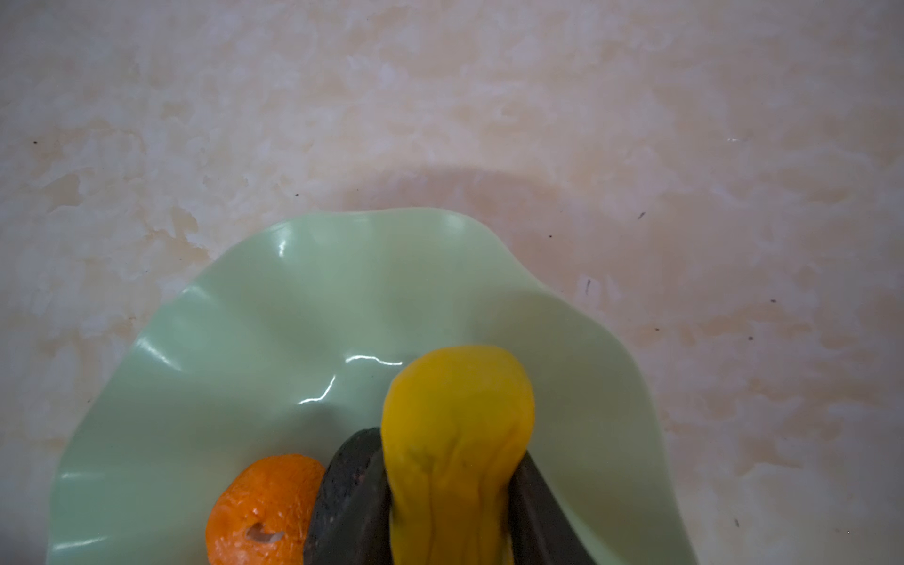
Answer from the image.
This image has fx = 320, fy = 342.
If the small orange at pixel 259,519 must end up exactly halfway across the photo, which way does it travel, right or left?
Right
If this image were split down the middle into two tiles, which tile would lack the small orange at pixel 259,519, left or right?
Right
Would the centre of the photo get closer to the shallow mint-green scalloped fruit bowl at pixel 259,369 if the shallow mint-green scalloped fruit bowl at pixel 259,369 were nudged slightly rightward?
Yes
